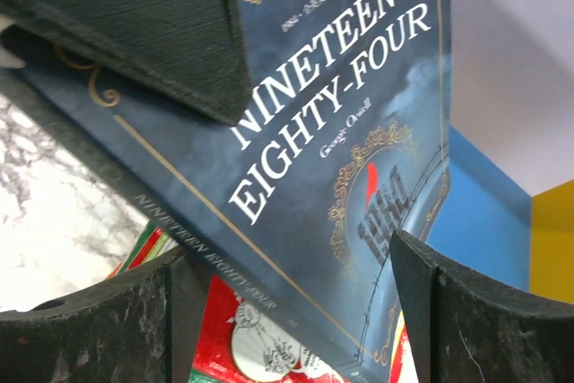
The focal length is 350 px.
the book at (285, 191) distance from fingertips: 3 centimetres
